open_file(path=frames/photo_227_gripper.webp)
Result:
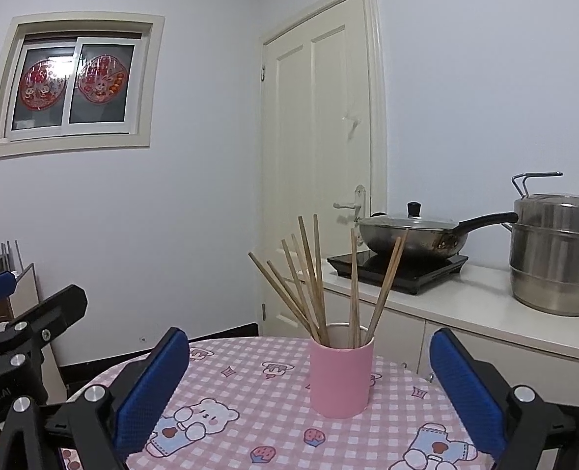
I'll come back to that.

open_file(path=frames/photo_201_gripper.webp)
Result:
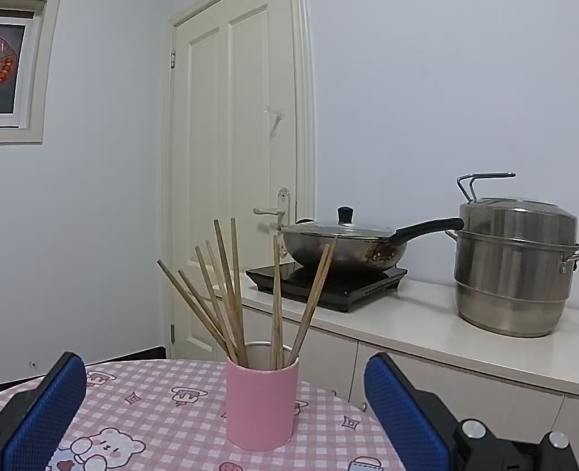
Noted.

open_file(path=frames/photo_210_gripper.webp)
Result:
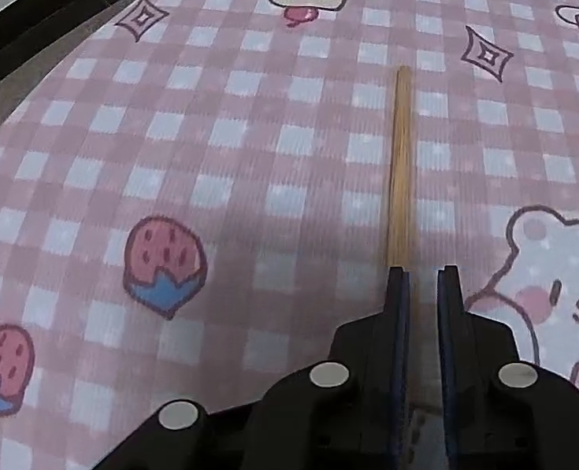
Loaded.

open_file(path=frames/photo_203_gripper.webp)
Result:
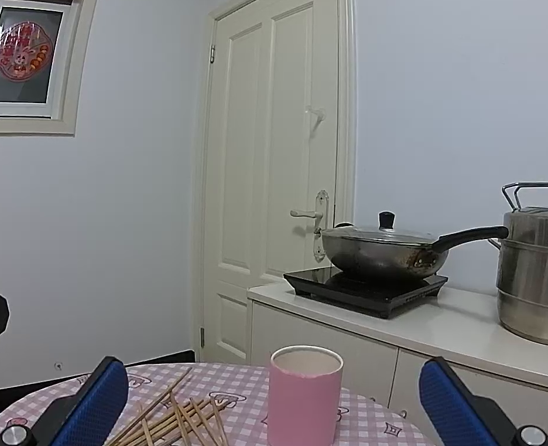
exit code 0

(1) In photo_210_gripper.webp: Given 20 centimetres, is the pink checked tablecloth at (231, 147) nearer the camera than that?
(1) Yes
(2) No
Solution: 1
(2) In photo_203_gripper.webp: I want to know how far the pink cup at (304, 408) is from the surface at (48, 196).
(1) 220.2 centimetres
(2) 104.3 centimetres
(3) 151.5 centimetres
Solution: 3
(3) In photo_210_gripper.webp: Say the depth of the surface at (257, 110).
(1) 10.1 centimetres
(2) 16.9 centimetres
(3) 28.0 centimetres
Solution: 2
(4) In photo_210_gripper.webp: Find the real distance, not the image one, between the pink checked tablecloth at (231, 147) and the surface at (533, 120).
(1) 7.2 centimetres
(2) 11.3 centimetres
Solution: 2
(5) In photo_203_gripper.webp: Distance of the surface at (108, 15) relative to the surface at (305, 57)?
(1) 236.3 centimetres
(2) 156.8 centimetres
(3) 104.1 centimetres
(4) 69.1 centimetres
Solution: 3
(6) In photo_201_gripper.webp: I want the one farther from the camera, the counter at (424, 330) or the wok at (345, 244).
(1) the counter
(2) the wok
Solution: 2
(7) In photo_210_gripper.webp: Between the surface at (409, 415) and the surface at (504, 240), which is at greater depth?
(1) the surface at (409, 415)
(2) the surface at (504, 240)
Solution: 2
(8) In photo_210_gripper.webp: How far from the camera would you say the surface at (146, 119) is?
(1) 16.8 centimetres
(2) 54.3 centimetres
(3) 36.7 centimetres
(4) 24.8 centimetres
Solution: 1
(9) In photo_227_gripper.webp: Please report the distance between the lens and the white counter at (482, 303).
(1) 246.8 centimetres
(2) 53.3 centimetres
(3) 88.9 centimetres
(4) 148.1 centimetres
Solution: 2
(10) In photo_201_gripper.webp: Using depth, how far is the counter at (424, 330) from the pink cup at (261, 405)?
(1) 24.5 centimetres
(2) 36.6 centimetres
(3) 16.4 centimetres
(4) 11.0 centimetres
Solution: 2
